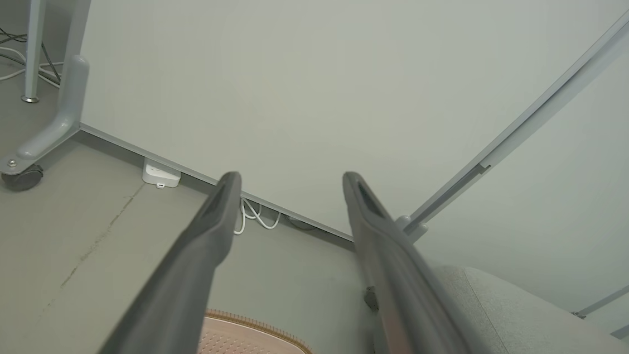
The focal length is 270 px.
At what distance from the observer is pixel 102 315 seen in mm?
463

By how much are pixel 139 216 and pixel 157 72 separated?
13.45 inches

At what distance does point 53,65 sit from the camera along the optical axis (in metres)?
0.790

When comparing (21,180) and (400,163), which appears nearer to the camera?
(21,180)

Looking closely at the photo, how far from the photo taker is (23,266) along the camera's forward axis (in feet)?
1.434

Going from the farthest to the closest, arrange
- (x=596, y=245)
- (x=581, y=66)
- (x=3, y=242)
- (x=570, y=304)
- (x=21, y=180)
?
(x=570, y=304)
(x=596, y=245)
(x=581, y=66)
(x=21, y=180)
(x=3, y=242)

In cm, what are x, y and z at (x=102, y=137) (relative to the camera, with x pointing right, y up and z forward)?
(-53.9, 10.0, 64.7)

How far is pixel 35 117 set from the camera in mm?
644

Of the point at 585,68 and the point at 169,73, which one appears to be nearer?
the point at 169,73

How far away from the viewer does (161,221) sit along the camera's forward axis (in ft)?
2.149

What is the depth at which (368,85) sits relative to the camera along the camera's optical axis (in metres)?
0.621

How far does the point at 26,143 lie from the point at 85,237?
0.760 ft

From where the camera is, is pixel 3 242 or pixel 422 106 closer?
pixel 3 242

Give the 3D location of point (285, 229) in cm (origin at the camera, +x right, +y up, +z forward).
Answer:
(-9.3, -16.8, 88.9)

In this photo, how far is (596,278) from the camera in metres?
1.167

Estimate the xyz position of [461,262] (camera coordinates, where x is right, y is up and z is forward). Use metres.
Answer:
(0.543, -0.313, 1.039)

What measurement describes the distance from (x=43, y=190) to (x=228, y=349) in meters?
0.517

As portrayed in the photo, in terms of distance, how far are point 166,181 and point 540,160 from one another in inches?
41.54

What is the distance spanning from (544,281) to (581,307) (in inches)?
16.09

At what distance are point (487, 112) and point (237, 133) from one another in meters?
0.630

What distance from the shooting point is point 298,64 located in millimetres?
580

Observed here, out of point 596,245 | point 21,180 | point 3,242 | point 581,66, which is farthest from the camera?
point 596,245

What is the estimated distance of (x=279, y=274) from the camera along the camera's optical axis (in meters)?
0.750
